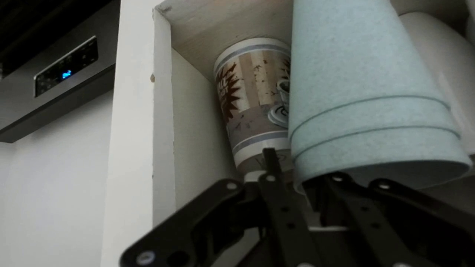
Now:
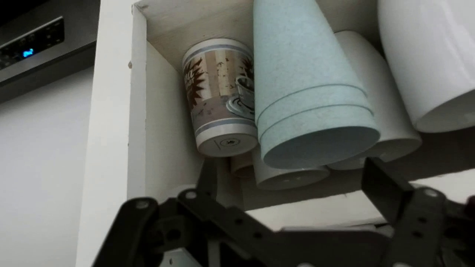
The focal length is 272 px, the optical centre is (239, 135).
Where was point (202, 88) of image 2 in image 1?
[237, 98]
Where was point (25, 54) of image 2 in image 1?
[64, 75]
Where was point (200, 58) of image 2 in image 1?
[234, 63]
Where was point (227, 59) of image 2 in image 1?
[265, 61]
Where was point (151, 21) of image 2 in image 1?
[176, 26]
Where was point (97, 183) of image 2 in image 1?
[117, 226]
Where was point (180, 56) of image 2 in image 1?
[211, 63]
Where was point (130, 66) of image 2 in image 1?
[152, 79]
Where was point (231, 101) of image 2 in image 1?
[273, 111]
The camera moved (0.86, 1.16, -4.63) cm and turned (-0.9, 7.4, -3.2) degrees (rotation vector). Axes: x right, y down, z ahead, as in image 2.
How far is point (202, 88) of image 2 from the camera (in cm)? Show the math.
In image 1: (237, 98)
Lens distortion: small
Without the rotation = (237, 98) rotated by (0.9, -7.4, 3.2) degrees = (204, 92)
Disparity in y = 92 - 88 = 4 px, too small to triangulate
Depth ≈ 29.3 cm
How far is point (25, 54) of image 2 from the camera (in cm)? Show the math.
In image 1: (64, 75)
Lens distortion: small
Without the rotation = (64, 75) rotated by (0.9, -7.4, 3.2) degrees = (13, 53)
Disparity in x = 13 - 25 = -12 px
Pixels from centre = 13 - 239 = -226 px
Depth = (focal length · move right - pixels from centre · move ahead) / disparity = (272 · 0.86 - (-226) · (-4.63)) / (-12) = (233.92 - 1046.38) / (-12) = -812.46 / (-12) = 67.7 cm
